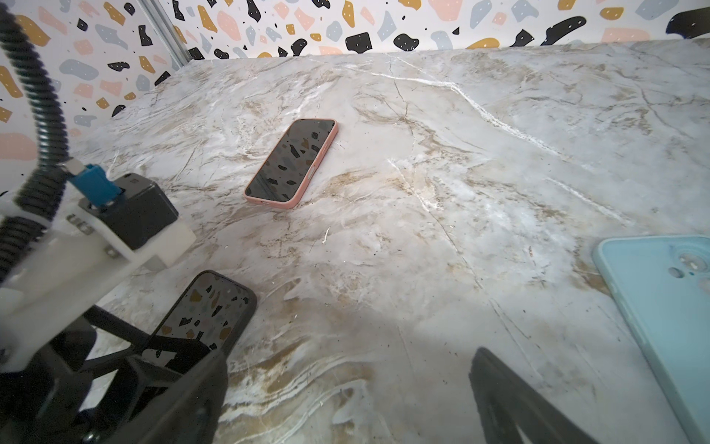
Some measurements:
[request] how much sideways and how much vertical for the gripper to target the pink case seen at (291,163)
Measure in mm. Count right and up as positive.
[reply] -70, 6
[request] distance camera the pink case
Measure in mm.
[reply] 312
